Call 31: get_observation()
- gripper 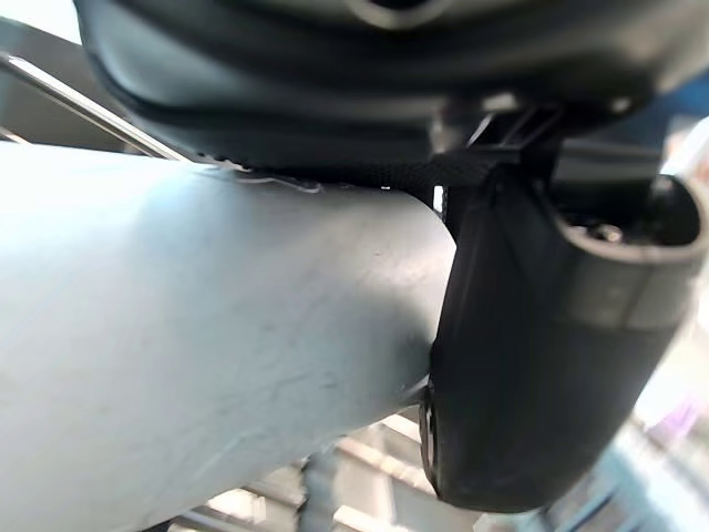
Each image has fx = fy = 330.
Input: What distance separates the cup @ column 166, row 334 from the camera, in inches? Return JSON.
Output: {"answer_in": 2.1}
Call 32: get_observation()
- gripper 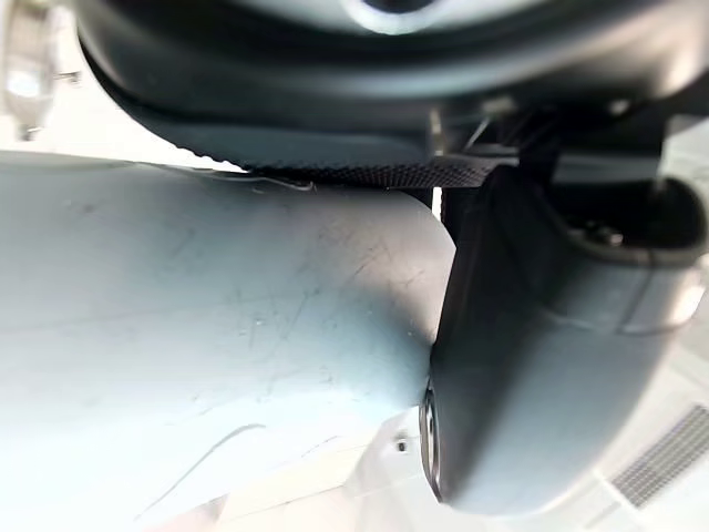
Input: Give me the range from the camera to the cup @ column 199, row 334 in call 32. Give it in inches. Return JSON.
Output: {"answer_in": 2.2}
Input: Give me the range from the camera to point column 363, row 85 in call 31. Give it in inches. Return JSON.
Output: {"answer_in": 1.8}
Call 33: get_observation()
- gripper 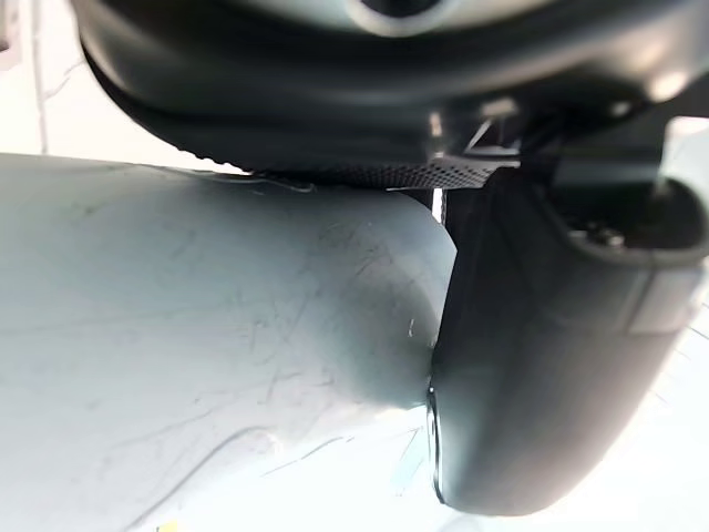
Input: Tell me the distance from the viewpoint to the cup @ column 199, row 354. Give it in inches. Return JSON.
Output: {"answer_in": 2.2}
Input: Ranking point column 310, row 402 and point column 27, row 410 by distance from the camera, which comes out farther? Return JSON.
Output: {"answer": "point column 310, row 402"}
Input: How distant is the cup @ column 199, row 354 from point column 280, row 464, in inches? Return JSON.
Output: {"answer_in": 1.0}
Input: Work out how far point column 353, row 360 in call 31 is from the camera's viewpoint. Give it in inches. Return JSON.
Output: {"answer_in": 2.7}
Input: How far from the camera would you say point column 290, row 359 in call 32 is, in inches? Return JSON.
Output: {"answer_in": 2.4}
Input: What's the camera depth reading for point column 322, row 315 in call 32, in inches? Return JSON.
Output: {"answer_in": 2.6}
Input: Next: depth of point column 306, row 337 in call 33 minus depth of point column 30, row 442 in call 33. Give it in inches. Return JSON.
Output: {"answer_in": 0.8}
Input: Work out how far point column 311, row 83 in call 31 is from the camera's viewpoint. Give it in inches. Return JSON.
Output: {"answer_in": 1.8}
